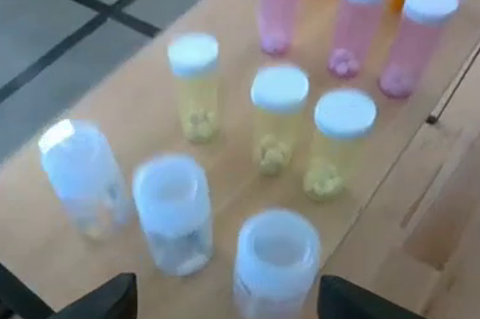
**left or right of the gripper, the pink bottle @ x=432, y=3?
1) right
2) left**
1

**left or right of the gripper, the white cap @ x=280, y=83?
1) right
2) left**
1

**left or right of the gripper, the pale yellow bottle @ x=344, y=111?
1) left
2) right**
2

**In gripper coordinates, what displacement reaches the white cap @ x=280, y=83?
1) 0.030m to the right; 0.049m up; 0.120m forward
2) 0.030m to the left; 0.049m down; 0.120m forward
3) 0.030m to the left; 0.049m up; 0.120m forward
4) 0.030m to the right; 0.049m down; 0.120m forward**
1

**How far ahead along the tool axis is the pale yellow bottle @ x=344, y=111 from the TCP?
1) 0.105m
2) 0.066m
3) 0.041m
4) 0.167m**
1

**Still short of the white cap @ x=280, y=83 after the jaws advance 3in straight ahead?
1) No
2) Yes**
2

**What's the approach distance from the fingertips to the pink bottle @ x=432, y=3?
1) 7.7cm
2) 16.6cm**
2

